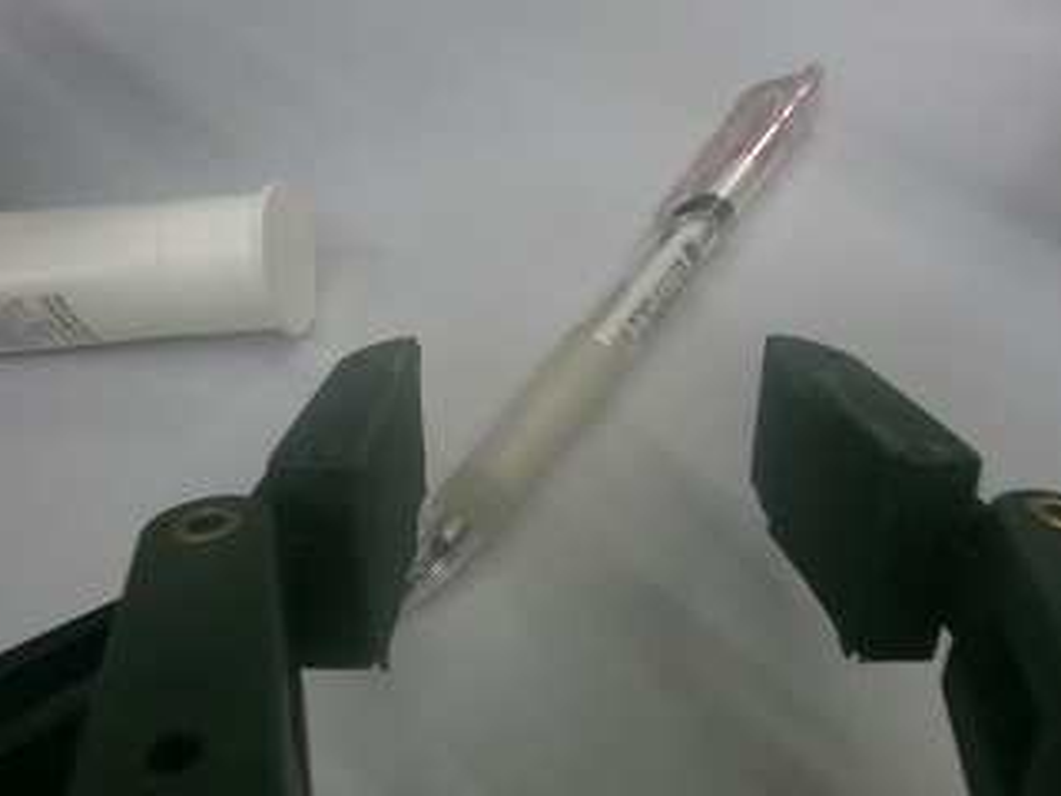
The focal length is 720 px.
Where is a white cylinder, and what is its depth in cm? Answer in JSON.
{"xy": [1, 283], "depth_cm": 11.8}
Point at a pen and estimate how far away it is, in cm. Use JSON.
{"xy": [485, 489], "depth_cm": 11.1}
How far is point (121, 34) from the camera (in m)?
0.19
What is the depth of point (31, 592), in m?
0.11
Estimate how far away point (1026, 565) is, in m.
0.06
